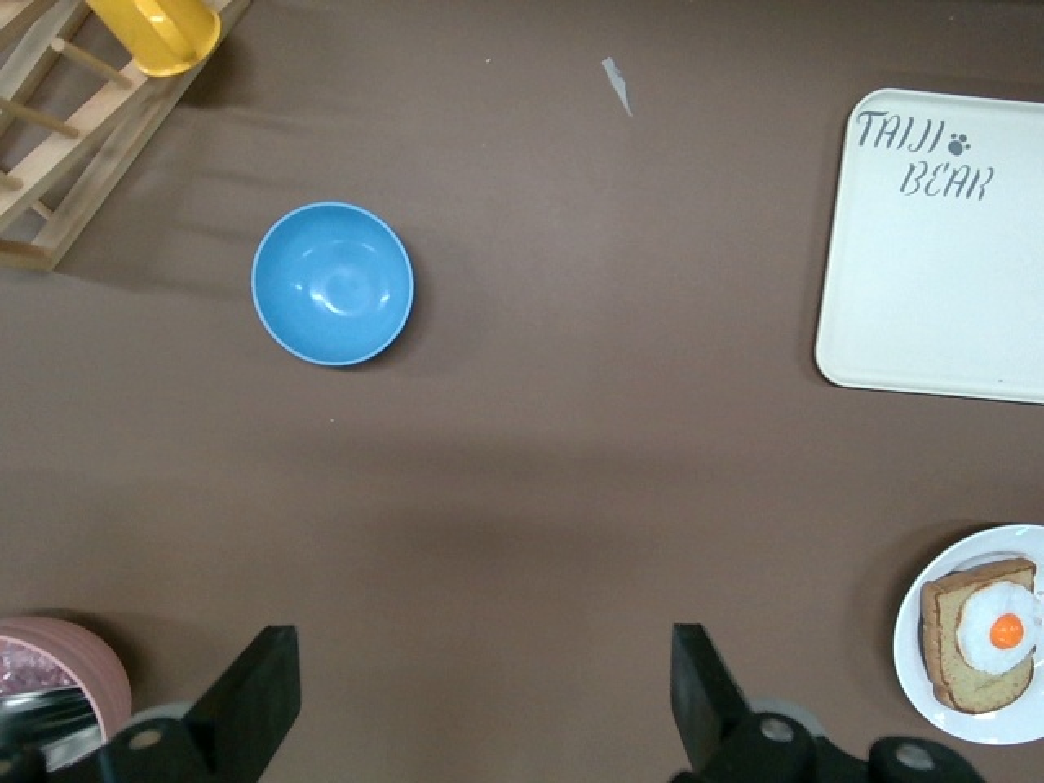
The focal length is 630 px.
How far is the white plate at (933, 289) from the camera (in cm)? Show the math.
Real size ≈ 26.6 cm
Opposite edges: (928, 391), (953, 95)
Size in pixels = √((953 - 928)² + (391 - 95)²) = 297 px
Distance from the camera = focal length × real size / size in pixels = 630 × 26.6 / 297 = 56.4 cm
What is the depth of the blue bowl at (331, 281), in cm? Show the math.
Real size ≈ 13.6 cm
Opposite edges: (332, 203), (332, 364)
Size in pixels = 364 - 203 = 161 px
Distance from the camera = focal length × real size / size in pixels = 630 × 13.6 / 161 = 53.2 cm
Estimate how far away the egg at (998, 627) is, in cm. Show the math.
Real size ≈ 8.9 cm
Opposite edges: (990, 672), (1008, 582)
Size in pixels = √((1008 - 990)² + (672 - 582)²) = 92 px
Distance from the camera = focal length × real size / size in pixels = 630 × 8.9 / 92 = 60.9 cm
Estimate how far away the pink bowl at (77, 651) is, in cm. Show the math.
Real size ≈ 12.9 cm
Opposite edges: (26, 616), (129, 714)
Size in pixels = √((129 - 26)² + (714 - 616)²) = 142 px
Distance from the camera = focal length × real size / size in pixels = 630 × 12.9 / 142 = 57.2 cm
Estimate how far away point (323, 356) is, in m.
0.550
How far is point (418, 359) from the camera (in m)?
0.587
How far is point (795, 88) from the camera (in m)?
0.561
